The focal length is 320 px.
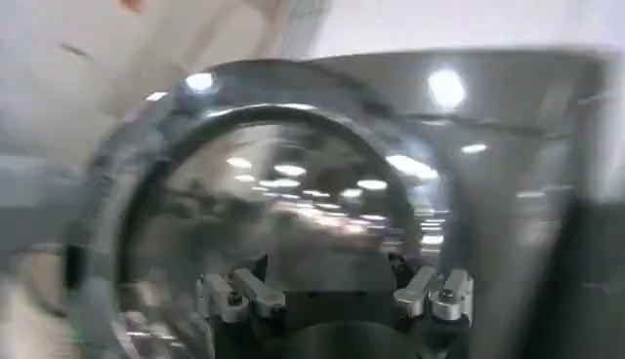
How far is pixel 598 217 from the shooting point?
1.460 ft

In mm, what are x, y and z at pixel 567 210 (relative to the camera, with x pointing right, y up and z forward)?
(372, -36, 474)

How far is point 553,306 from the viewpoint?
455 millimetres

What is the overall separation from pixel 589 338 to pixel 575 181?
212 millimetres

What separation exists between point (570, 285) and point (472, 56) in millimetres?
402

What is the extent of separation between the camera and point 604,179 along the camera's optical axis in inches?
17.28

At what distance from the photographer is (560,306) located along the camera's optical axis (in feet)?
1.476

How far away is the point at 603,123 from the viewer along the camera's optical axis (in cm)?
45.7

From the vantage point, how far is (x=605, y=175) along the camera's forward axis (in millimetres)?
439

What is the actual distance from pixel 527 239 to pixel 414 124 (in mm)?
271

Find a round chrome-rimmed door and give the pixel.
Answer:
[263,206]

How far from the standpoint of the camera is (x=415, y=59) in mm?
637

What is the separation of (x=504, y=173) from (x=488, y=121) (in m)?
0.091

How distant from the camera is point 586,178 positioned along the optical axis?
457 millimetres

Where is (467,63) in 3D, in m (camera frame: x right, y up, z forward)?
(0.271, 0.219, 0.578)
